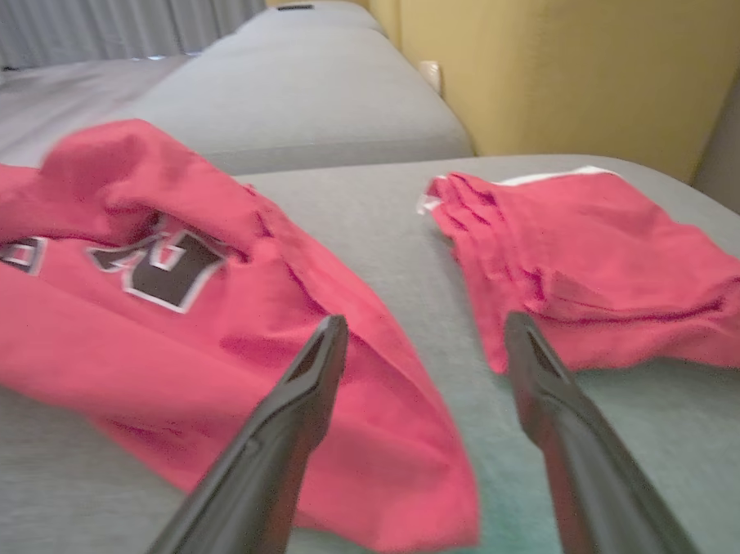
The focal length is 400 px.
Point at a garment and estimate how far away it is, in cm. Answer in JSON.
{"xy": [137, 301], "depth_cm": 18.8}
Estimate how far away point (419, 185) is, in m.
0.34
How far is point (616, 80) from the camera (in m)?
0.48
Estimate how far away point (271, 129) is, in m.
0.54
